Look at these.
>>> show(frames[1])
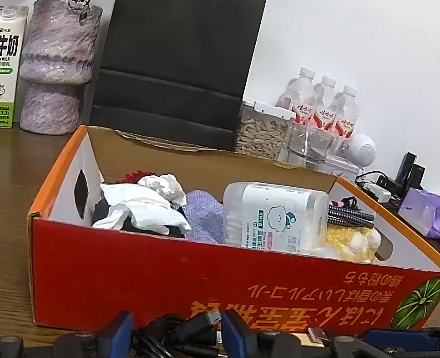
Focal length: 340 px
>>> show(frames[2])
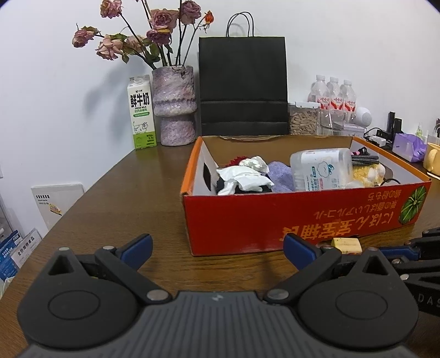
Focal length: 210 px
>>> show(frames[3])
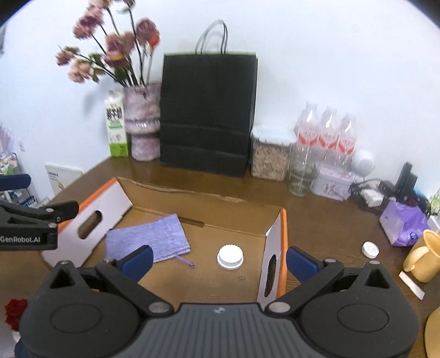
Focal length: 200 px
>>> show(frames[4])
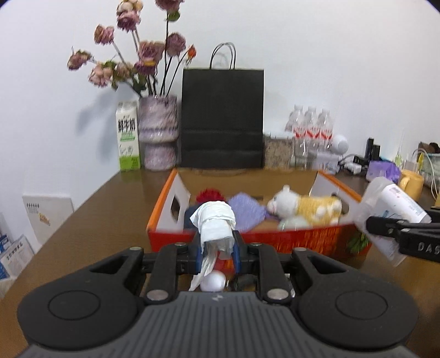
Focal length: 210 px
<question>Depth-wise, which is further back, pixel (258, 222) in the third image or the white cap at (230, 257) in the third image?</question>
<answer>Pixel (258, 222) in the third image.</answer>
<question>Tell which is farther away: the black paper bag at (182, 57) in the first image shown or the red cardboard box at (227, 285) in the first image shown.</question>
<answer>The black paper bag.</answer>
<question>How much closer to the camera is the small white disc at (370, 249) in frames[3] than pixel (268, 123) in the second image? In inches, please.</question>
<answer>9.6 inches.</answer>
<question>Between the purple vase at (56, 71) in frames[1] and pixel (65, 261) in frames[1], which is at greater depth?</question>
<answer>The purple vase at (56, 71) in frames[1].</answer>
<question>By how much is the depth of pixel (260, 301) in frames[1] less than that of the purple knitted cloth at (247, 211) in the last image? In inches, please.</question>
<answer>7.9 inches.</answer>
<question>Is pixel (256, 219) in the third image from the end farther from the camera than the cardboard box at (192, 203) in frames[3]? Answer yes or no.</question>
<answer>No.</answer>
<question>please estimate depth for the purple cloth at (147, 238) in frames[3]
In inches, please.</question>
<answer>13.4 inches.</answer>
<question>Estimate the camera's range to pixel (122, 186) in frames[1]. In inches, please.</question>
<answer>9.6 inches.</answer>
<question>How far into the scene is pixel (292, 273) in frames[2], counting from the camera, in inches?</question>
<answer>6.8 inches.</answer>
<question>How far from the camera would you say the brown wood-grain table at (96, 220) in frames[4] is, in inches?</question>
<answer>14.2 inches.</answer>
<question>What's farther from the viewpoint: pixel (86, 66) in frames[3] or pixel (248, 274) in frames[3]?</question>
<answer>Pixel (86, 66) in frames[3].</answer>
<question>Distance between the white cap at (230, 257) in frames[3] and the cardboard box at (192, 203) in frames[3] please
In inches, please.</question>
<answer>4.8 inches.</answer>
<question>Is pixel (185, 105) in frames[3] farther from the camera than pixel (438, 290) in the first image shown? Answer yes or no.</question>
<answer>Yes.</answer>
